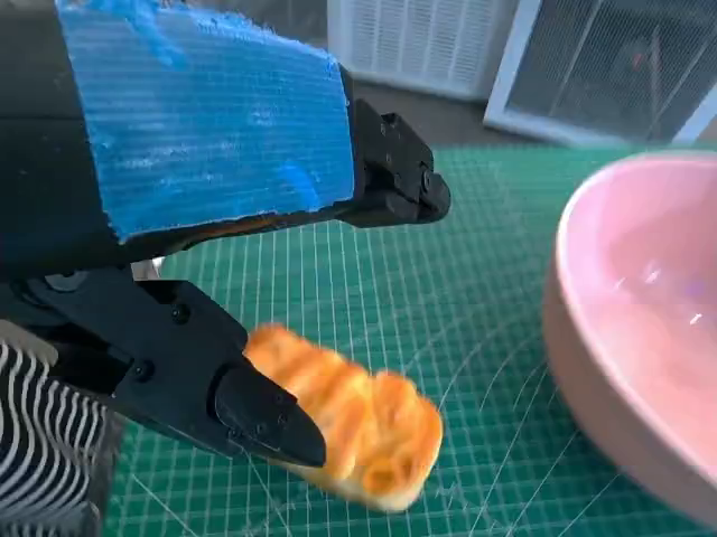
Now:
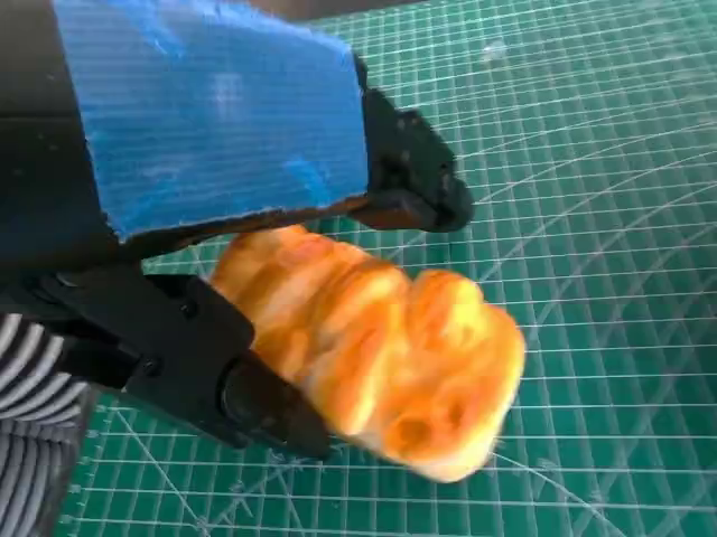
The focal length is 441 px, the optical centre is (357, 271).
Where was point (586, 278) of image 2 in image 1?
[470, 369]
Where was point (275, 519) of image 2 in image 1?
out of view
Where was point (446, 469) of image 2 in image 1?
[401, 493]
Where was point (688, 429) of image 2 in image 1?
[527, 461]
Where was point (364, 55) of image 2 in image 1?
hidden
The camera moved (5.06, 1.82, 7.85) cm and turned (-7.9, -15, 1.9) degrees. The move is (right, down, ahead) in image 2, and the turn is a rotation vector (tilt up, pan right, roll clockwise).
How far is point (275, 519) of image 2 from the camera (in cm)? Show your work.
Match in image 1: out of view, so can't triangulate
Estimated depth ≈ 14.5 cm
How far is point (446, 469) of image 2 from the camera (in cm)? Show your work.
Match in image 1: (401, 493)
Lens distortion: small
With the camera's turn undone = (401, 493) rotated by (7.9, 15, -1.9) degrees = (524, 429)
Shift in x = 524 - 446 = 78 px
Pixels from centre = 524 - 357 = 167 px
Depth = (focal length × move right - pixels from centre × move ahead) / shift = (441 × 5.06 - 167 × 7.85) / 78 = (2231.46 - 1310.95) / 78 = 920.51 / 78 = 11.8 cm
